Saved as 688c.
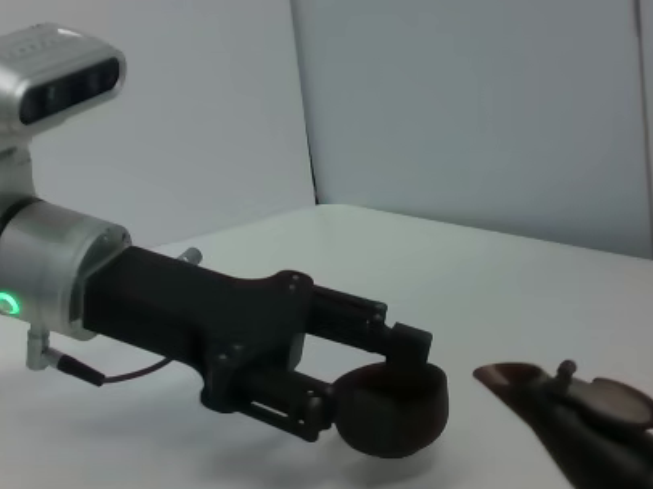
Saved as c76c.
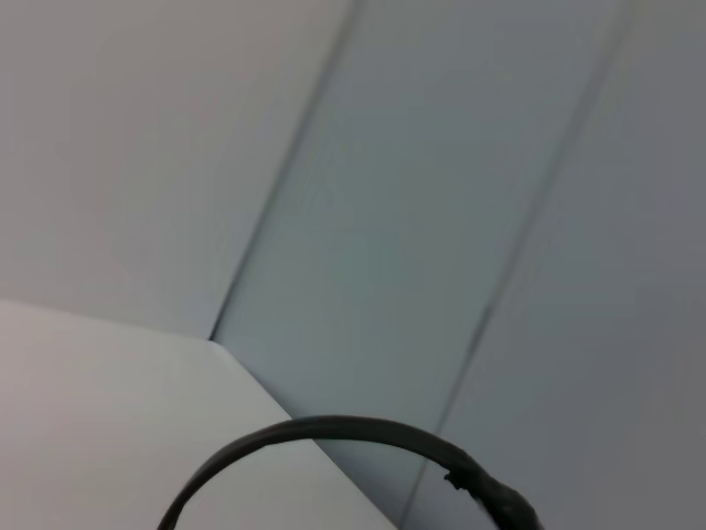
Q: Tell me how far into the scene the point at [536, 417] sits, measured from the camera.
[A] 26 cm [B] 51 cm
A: B
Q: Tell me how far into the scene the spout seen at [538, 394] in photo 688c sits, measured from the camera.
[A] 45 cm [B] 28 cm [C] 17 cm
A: B
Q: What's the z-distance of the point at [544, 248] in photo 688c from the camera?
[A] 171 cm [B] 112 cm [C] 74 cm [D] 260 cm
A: C
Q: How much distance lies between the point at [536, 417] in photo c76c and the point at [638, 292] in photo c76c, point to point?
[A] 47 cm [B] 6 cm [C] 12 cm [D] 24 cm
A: C
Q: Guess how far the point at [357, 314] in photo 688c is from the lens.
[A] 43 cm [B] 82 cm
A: A
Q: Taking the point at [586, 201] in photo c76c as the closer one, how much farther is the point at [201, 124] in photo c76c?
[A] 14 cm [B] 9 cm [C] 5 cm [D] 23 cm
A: D
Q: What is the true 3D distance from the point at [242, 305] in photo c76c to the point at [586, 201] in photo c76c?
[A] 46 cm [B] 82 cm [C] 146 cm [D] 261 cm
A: A
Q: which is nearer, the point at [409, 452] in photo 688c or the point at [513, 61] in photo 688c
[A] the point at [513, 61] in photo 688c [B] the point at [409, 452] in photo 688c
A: B
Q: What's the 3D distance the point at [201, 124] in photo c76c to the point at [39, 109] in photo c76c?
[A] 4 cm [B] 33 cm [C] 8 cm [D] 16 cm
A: D
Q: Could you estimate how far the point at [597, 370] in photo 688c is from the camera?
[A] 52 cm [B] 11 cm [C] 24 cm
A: A
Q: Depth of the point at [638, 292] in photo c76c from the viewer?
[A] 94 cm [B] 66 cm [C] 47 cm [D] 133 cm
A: C
